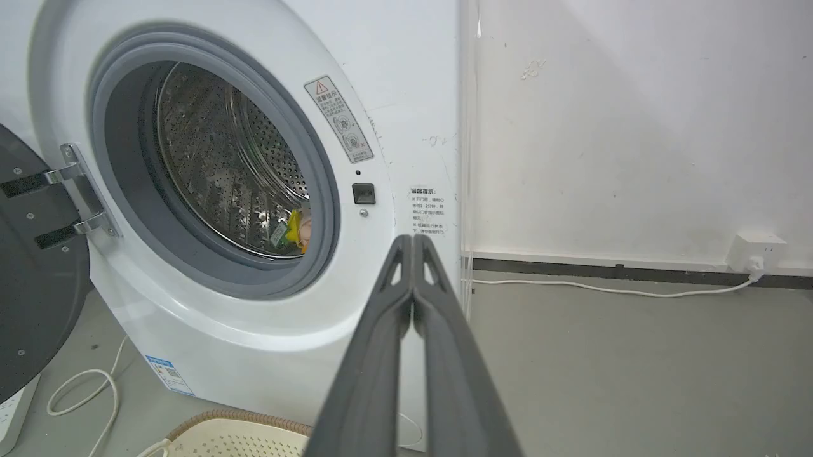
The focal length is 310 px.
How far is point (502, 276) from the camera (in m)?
0.890
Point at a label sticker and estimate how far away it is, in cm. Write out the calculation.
Location: (320, 87)
Edges: (316, 80), (364, 159)
Apparent size = sqrt((364 - 316)^2 + (159 - 80)^2) = 92 px
Actual size: about 8.0 cm
Distance from the camera = focal length * actual size / apparent size = 310 * 8.0 / 92 = 27.0 cm
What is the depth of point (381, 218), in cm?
32.1
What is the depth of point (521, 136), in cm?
73.6
